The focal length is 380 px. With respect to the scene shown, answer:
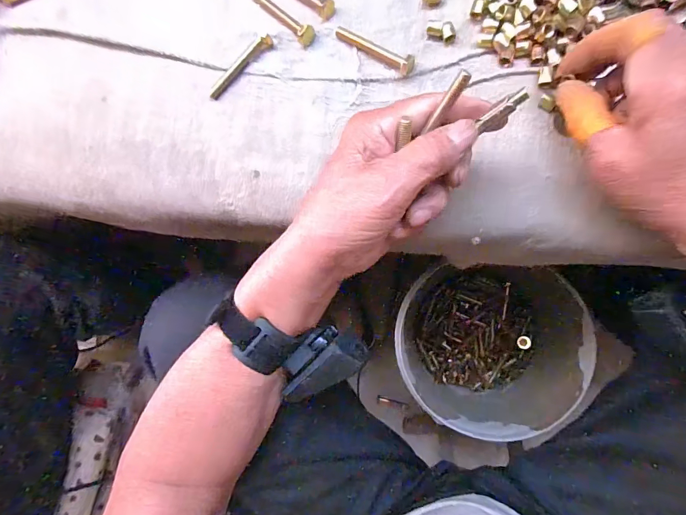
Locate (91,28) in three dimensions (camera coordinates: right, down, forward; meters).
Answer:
(-0.213, -0.195, 0.350)

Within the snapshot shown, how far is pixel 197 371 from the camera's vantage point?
0.851ft

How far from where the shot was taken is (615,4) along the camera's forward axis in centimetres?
24.7

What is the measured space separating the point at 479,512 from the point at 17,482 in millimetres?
588

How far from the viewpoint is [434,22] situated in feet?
0.911

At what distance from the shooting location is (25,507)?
21.32 inches

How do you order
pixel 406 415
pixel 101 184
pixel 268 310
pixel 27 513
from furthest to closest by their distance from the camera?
pixel 406 415 → pixel 27 513 → pixel 101 184 → pixel 268 310

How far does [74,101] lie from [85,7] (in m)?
0.084

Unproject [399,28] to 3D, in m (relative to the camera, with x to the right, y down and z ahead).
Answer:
(0.044, -0.172, 0.291)

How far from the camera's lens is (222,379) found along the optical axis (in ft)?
0.846

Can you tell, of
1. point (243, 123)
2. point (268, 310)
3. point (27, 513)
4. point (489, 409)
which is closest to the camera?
point (268, 310)

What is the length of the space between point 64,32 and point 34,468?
0.551 meters

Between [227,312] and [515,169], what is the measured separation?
217mm

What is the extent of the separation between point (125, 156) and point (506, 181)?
30.4 cm

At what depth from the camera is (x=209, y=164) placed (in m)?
0.318

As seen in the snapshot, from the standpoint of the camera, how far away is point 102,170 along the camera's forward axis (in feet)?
1.124

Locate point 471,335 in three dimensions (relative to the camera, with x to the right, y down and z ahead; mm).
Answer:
(238, 144, 679)

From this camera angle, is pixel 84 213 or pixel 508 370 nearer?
pixel 84 213

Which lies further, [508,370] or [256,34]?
[508,370]

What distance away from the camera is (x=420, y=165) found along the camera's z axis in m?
0.199

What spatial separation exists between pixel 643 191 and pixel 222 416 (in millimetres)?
292

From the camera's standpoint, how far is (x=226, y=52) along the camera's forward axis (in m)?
0.317

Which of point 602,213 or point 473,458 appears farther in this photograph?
point 473,458
